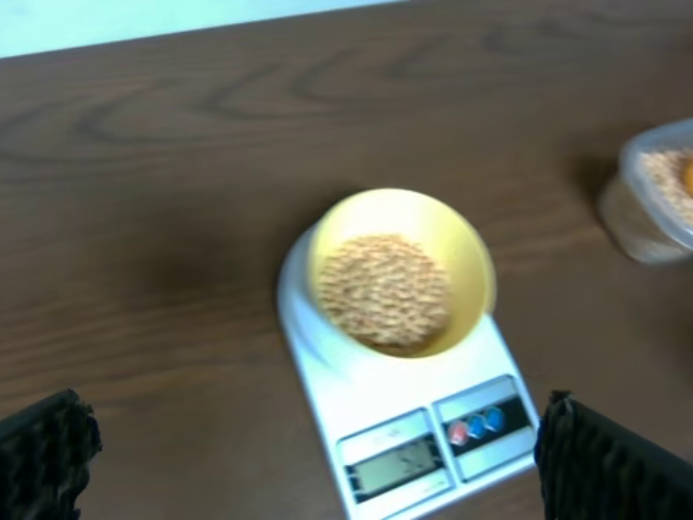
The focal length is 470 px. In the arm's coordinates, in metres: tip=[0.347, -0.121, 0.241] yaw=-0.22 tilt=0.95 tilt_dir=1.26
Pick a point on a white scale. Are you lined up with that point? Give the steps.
White scale: pixel (428, 419)
Spot straight below the gripper: (268, 484)
Error right in the image ≈ 0.106 m
Error up in the image ≈ 0.041 m
Image right, in the arm's axes = (cos(yaw), sin(yaw)) = (cos(-0.22), sin(-0.22)) = (0.976, -0.218)
Image up, in the arm's axes = (-sin(yaw), cos(yaw)) = (0.218, 0.976)
Move = error right × image right + error up × image up = 0.106 × (0.976, -0.218) + 0.041 × (0.218, 0.976) = (0.112, 0.017) m
New position = tip + move = (0.347, -0.121) + (0.112, 0.017) = (0.459, -0.104) m
Length of the move = √(0.112² + 0.017²) = 0.113 m
Lined up (within 0.02 m)? 0.113 ≥ 0.02, so no
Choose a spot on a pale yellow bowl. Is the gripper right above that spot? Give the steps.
Pale yellow bowl: pixel (383, 211)
Spot straight below the gripper: (268, 484)
Error right in the image ≈ 0.068 m
Error up in the image ≈ 0.174 m
Image right, in the arm's axes = (cos(yaw), sin(yaw)) = (cos(-0.22), sin(-0.22)) = (0.976, -0.218)
Image up, in the arm's axes = (-sin(yaw), cos(yaw)) = (0.218, 0.976)
Move = error right × image right + error up × image up = 0.068 × (0.976, -0.218) + 0.174 × (0.218, 0.976) = (0.104, 0.155) m
New position = tip + move = (0.347, -0.121) + (0.104, 0.155) = (0.451, 0.034) m
Length of the move = √(0.104² + 0.155²) = 0.187 m
Lined up (within 0.02 m)? 0.187 ≥ 0.02, so no
